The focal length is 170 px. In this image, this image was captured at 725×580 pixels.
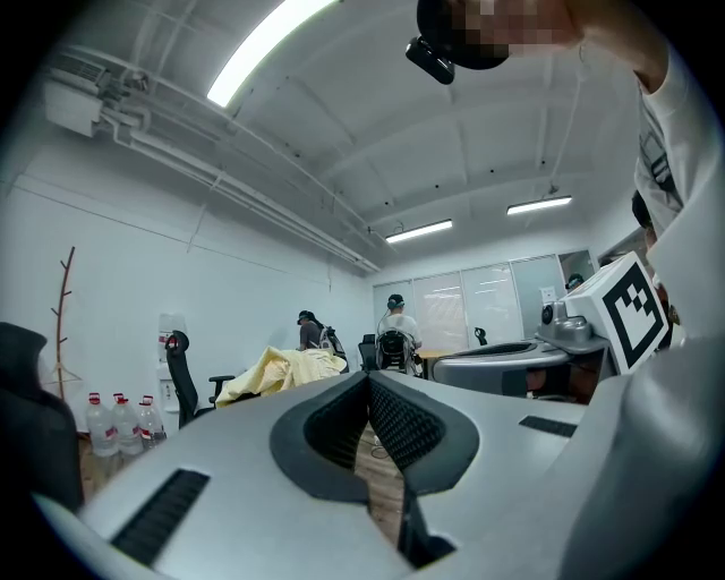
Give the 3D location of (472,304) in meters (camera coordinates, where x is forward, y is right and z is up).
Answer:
(3.120, 2.204, -0.288)

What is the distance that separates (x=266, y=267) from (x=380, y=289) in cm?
269.4

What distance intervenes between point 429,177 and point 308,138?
2035 mm

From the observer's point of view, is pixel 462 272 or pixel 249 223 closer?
pixel 249 223

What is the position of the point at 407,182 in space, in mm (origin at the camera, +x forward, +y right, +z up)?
(2703, 767, 1906)

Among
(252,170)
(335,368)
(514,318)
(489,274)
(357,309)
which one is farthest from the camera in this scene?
(357,309)

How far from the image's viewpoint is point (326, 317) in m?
3.140

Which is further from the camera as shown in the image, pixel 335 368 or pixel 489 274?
pixel 489 274

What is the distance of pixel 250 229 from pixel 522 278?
4781 mm

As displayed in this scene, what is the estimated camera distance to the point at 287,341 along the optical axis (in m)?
2.358

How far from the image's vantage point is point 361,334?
399.7cm

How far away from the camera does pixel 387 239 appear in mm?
2931

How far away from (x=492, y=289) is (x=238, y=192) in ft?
14.344

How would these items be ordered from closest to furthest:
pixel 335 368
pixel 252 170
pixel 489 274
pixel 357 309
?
pixel 335 368, pixel 252 170, pixel 489 274, pixel 357 309

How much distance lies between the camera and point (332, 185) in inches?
107.89

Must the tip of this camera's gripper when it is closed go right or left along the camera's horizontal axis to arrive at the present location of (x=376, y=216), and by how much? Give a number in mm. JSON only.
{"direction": "right", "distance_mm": 253}

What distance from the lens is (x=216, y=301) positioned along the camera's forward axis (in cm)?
160.4

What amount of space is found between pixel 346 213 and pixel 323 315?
6.928 ft

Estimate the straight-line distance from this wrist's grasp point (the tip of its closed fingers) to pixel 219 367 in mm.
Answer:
2293

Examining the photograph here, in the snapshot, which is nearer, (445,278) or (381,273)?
(445,278)

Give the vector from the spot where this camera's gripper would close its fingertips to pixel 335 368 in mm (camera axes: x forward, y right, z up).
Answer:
(226, -67, -111)

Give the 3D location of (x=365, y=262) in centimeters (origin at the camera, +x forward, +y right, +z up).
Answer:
(363.4, 2.8, 59.7)

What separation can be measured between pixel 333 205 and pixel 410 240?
2.052 m

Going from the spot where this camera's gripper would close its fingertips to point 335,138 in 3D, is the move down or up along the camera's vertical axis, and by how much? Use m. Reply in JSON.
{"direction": "up", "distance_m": 2.157}

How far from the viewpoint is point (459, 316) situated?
3.221 meters

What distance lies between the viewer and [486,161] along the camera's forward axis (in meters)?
2.048

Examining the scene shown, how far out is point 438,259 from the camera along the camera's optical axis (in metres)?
3.603
